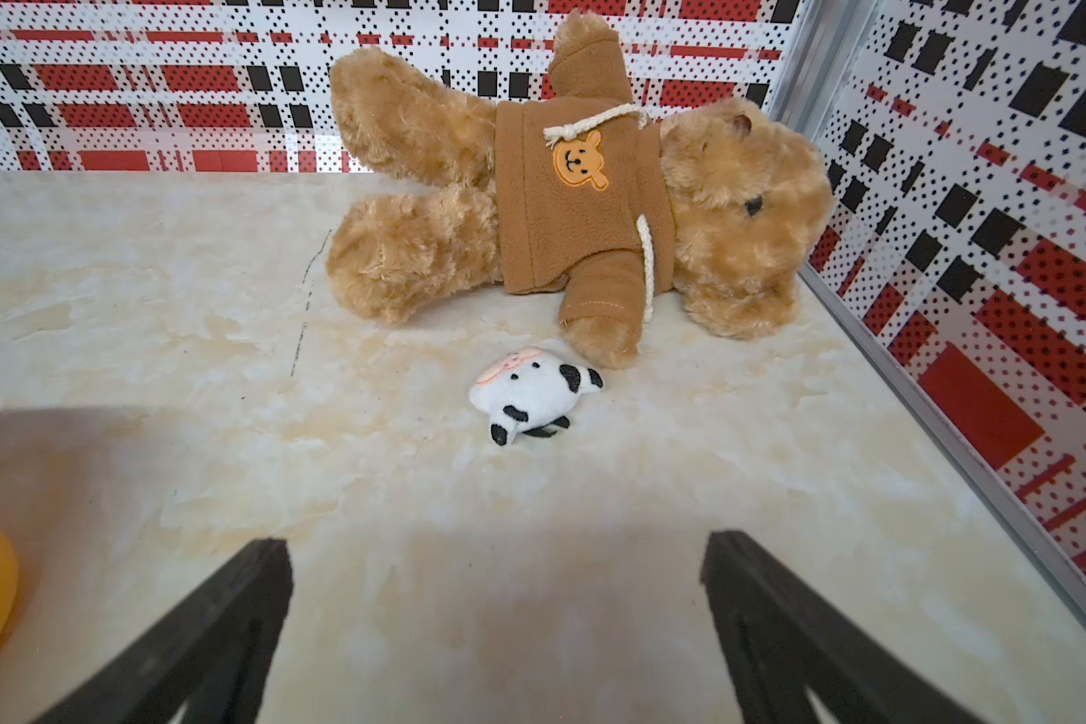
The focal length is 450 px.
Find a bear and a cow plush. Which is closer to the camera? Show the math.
Bear: at (575, 195), depth ≈ 26.6 cm
Cow plush: at (530, 396), depth ≈ 23.2 cm
Comparison: 23.2 < 26.6
Closer to the camera: cow plush
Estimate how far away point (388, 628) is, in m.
0.177
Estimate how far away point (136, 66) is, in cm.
42.5
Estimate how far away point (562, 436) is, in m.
0.240
